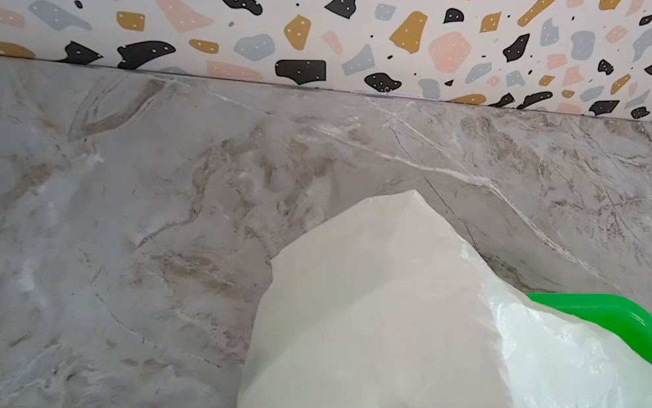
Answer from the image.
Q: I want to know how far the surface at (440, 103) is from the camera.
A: Approx. 55.0 cm.
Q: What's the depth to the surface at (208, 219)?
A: Approx. 40.7 cm.
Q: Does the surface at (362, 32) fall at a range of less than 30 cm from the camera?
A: No.
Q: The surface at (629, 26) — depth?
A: Approx. 50.1 cm.
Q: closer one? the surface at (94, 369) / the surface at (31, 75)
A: The surface at (94, 369).
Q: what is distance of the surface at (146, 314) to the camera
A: Approx. 36.4 cm.
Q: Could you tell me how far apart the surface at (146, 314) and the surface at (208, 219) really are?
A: Approx. 8.3 cm.
